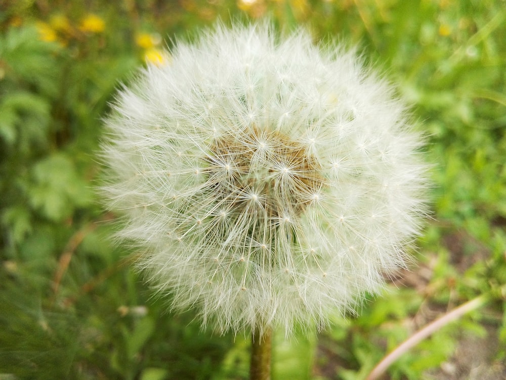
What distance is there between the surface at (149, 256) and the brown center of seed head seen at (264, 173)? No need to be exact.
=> 2 cm
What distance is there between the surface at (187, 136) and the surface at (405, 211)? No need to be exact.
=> 4 cm
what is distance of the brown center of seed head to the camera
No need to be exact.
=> 7 cm
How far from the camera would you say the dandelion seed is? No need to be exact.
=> 7 cm
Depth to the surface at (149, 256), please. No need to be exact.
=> 7 cm
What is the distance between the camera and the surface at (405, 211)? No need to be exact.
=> 8 cm
